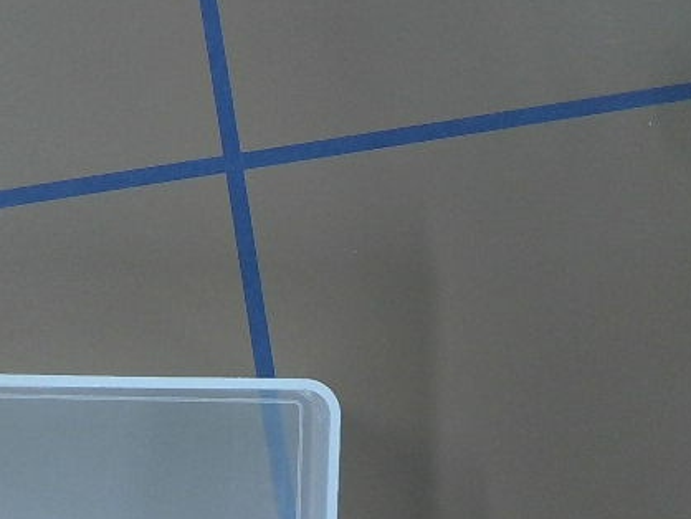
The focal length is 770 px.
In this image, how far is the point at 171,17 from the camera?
437 millimetres

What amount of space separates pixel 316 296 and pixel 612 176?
0.598ft

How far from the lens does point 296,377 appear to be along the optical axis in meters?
0.42

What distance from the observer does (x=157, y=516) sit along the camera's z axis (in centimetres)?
40.8

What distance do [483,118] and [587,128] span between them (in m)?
0.06

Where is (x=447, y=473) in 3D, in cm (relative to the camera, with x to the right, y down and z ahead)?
(5.4, 11.5, 41.9)

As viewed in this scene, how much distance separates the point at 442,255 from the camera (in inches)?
16.97

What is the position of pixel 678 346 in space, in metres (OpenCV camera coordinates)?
(0.185, 0.048, 0.433)

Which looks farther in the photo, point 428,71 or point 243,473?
point 428,71

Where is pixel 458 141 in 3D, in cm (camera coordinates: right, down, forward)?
(6.5, -6.8, 43.8)

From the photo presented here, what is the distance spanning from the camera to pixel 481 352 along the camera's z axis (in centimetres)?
42.7

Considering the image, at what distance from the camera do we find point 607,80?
0.45m

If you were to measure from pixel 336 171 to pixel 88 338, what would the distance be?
16.4 centimetres

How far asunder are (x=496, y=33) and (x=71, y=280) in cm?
27.9

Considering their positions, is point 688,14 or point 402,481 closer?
point 402,481

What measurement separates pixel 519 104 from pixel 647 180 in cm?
8.4

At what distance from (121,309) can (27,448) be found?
0.285ft

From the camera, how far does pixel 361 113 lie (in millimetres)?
437

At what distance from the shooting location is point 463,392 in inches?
16.70

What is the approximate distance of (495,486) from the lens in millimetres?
420
